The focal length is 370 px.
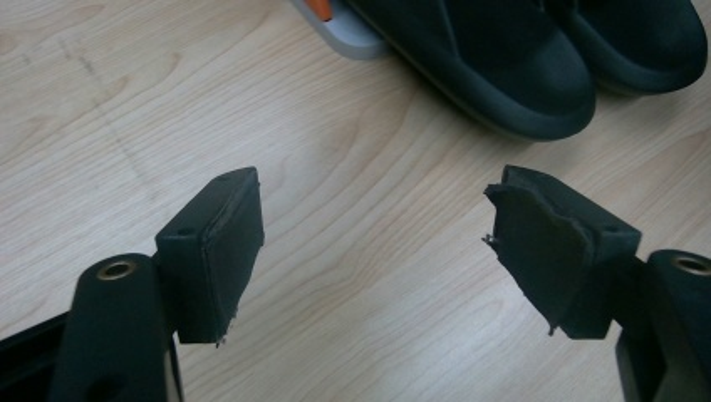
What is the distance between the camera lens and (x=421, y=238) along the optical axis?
0.200 m

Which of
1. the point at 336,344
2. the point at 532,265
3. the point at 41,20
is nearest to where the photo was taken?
the point at 532,265

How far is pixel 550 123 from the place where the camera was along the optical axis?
0.190m

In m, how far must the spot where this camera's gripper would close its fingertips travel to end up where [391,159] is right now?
0.108

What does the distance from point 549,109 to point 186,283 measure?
193mm

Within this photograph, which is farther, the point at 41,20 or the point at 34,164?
the point at 41,20

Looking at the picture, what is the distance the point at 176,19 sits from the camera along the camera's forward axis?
22.9cm

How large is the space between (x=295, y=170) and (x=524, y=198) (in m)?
0.138

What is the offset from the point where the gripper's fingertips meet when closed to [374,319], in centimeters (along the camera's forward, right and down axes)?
(7.7, 0.5, 6.4)

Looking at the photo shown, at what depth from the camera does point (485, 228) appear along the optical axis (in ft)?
0.674

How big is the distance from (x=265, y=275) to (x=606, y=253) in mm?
152

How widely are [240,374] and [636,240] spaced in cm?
16.6

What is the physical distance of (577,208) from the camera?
0.080 meters

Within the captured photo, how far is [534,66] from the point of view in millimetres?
205

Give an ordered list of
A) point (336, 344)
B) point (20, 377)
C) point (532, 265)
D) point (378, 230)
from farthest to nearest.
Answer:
point (378, 230)
point (336, 344)
point (532, 265)
point (20, 377)

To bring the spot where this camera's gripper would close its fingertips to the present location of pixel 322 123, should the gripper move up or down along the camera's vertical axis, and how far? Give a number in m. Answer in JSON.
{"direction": "up", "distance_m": 0.042}

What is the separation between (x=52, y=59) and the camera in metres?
0.212

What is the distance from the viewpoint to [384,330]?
18.3 cm

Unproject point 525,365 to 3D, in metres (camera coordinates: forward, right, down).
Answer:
(0.184, 0.087, 0.084)

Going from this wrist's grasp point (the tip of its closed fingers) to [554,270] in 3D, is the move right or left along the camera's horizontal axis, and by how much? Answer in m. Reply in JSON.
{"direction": "right", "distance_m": 0.040}

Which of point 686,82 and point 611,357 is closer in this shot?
point 611,357

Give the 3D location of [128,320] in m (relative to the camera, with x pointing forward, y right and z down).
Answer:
(0.059, -0.037, 0.019)

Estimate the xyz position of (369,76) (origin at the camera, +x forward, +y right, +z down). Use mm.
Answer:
(230, 9, -79)

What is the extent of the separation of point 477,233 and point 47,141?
9.51 inches

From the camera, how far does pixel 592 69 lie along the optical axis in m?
0.222

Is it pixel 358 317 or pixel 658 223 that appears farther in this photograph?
pixel 658 223
